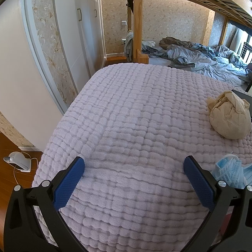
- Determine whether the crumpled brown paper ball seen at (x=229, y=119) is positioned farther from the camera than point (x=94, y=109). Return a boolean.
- false
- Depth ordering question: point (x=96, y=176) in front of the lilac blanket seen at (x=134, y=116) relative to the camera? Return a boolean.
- true
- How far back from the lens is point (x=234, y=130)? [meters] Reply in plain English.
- Point (x=234, y=130) lies at roughly 0.097 m from the camera.
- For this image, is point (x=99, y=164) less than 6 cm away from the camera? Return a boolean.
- false
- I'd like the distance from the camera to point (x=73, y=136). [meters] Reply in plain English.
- From where the picture was taken, point (x=73, y=136) is about 0.140 m away.
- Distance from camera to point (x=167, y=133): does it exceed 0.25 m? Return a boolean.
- false
